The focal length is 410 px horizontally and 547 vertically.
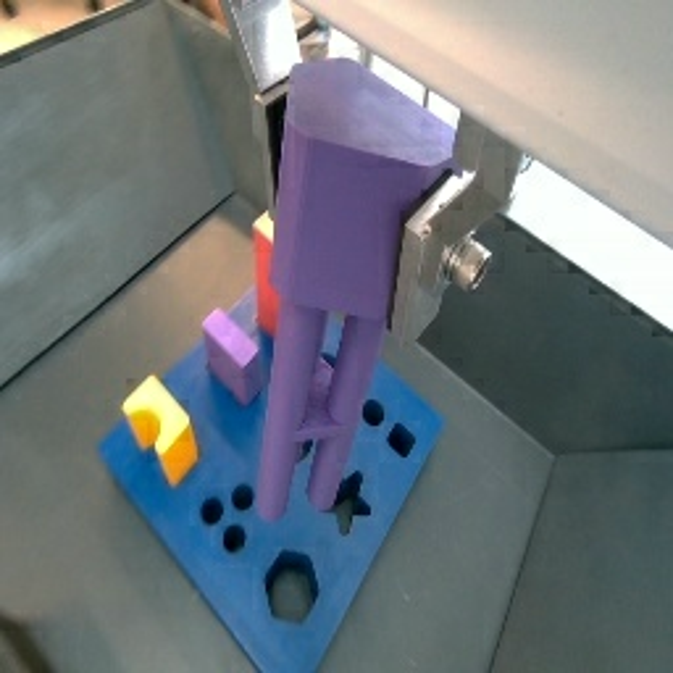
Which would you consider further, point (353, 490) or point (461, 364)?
point (461, 364)

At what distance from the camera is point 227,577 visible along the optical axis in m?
0.32

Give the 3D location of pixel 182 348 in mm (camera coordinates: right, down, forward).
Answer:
(-167, 10, 469)

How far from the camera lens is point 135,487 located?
0.34 m

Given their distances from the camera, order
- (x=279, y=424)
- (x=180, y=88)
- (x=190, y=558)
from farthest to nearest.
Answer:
(x=180, y=88), (x=190, y=558), (x=279, y=424)

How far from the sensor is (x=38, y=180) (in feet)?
1.46

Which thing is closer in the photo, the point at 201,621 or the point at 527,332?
the point at 201,621

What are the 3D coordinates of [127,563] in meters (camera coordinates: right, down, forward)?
(-0.179, 0.152, 0.362)

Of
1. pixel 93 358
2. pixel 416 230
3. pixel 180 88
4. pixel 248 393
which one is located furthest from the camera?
pixel 180 88

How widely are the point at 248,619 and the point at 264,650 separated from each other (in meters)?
0.02

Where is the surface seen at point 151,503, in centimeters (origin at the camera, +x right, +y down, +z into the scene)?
(-14.7, 10.4, 33.9)

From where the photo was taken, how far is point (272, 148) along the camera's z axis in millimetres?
146

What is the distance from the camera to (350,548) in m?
0.34

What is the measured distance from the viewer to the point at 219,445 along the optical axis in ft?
1.21

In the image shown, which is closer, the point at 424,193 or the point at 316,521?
the point at 424,193

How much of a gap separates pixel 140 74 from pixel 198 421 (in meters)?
0.36

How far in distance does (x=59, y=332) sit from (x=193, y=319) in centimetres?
14.3

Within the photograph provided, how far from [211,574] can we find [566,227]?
413 millimetres

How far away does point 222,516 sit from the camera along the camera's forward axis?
364 mm

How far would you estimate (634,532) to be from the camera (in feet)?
1.15

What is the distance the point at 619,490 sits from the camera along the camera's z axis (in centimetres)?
38.5

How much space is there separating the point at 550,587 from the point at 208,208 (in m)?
0.52

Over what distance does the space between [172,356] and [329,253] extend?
38.0cm
